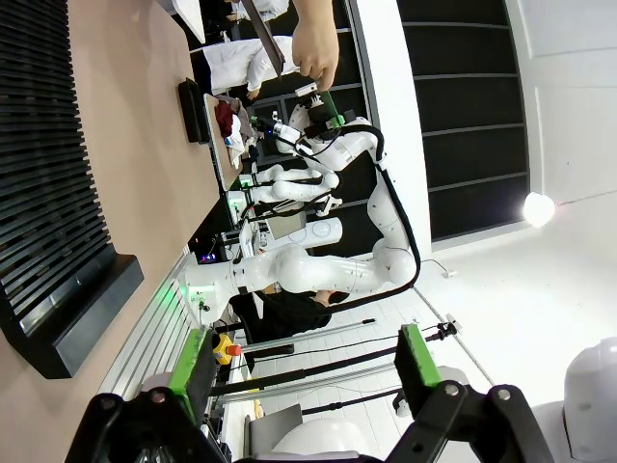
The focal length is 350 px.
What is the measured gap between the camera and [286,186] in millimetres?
2168

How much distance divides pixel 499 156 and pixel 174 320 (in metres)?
5.909

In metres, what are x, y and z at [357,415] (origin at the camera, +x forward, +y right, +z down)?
(2.892, 0.447, 1.630)

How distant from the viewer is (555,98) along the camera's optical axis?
13.629ft

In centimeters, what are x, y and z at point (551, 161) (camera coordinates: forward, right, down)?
(471.4, 403.9, -124.5)

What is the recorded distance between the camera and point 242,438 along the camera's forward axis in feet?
3.412

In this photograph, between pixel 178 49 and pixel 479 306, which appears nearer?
pixel 178 49

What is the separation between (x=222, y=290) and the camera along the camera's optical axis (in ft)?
3.425

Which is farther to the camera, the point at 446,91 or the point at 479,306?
the point at 446,91

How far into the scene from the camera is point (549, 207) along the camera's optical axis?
270.9 cm

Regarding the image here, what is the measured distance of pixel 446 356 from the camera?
3.444 m

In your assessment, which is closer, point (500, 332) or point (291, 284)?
point (291, 284)

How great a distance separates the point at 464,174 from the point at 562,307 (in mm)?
2690

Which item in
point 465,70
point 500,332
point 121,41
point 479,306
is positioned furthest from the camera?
point 465,70

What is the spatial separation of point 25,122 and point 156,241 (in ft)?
1.115

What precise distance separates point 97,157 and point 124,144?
0.314ft

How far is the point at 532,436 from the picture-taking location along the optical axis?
75 millimetres

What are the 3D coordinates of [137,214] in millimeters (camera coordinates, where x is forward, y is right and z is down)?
(466, -248, -32)

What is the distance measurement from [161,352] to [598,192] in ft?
18.518

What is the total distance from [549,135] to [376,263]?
5446mm

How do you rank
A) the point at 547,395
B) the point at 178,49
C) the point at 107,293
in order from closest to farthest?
the point at 107,293
the point at 178,49
the point at 547,395

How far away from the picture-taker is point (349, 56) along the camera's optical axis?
454.1 centimetres

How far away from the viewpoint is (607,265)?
390.0cm
